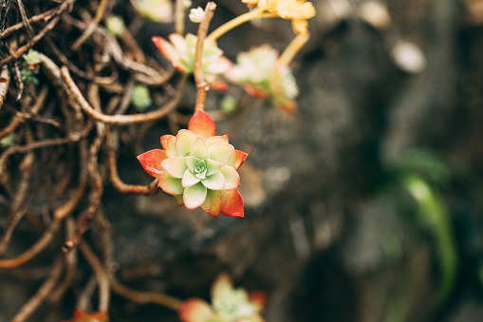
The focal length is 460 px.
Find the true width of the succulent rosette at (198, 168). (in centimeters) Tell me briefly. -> About 5.4 cm across.
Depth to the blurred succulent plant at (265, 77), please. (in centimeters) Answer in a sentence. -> It's about 32.2 cm away.
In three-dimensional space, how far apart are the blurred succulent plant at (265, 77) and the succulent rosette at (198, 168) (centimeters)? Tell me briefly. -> 11.9 cm
